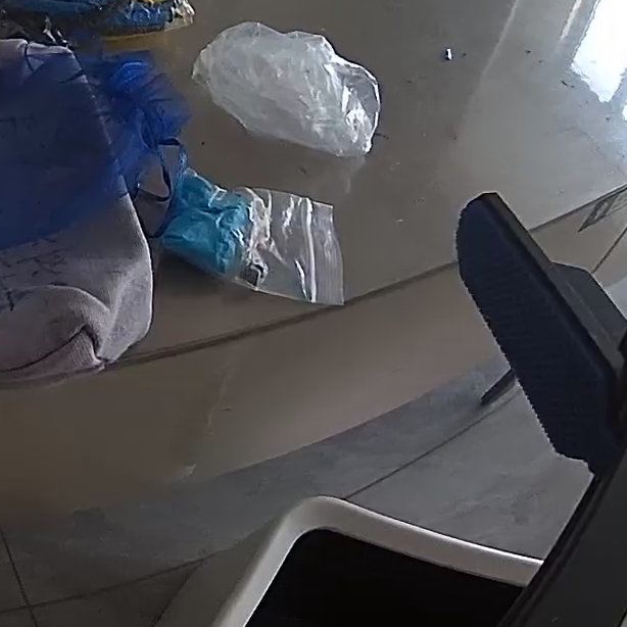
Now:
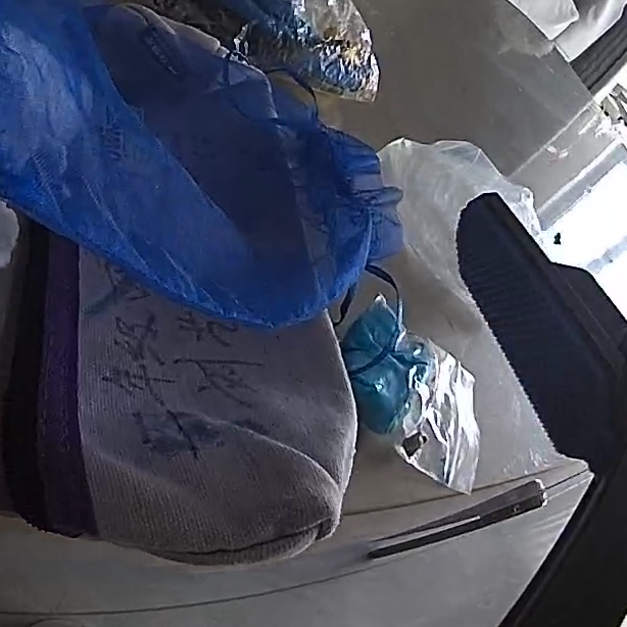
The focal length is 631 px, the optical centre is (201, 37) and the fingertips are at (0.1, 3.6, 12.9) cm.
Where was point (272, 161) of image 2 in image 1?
[83, 104]
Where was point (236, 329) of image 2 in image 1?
[61, 230]
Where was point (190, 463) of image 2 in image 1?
[8, 314]
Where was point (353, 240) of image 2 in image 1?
[134, 137]
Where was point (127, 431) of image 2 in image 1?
out of view
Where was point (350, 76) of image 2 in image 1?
[158, 12]
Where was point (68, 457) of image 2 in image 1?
out of view
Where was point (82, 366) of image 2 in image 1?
out of view
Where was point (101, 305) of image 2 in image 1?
out of view
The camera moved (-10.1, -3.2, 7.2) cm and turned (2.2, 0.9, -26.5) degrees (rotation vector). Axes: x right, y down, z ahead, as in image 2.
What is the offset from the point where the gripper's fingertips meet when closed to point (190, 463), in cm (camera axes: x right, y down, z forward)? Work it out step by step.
Same point in image 1: (8, 314)
Lens distortion: too large to triangulate
Depth by eye: about 11.4 cm
Right of the camera: about -0.2 cm
Down from the camera: about 9.2 cm
From the fingertips = (right, down, depth) - fingertips = (-0.2, 9.2, 11.4) - (0.1, 3.6, 12.9) = (-0.3, 5.6, -1.5) cm
Between the fingers? no
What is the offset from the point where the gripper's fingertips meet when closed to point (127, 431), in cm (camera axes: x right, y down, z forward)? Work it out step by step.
Same point in image 1: out of view, so can't triangulate
Depth by eye: about 12.1 cm
Right of the camera: about -1.7 cm
Down from the camera: about 8.9 cm
From the fingertips = (right, down, depth) - fingertips = (-1.7, 8.9, 12.1) - (0.1, 3.6, 12.9) = (-1.8, 5.3, -0.8) cm
Between the fingers? no
